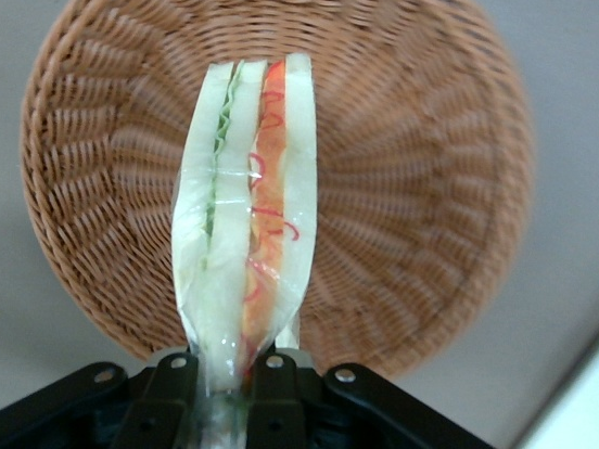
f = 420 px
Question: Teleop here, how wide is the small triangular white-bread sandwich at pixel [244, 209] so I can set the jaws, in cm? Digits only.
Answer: 4.8

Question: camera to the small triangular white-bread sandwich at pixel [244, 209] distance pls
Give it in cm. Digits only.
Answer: 14.1

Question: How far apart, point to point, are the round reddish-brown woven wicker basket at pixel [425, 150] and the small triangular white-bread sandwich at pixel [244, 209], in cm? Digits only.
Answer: 16.3

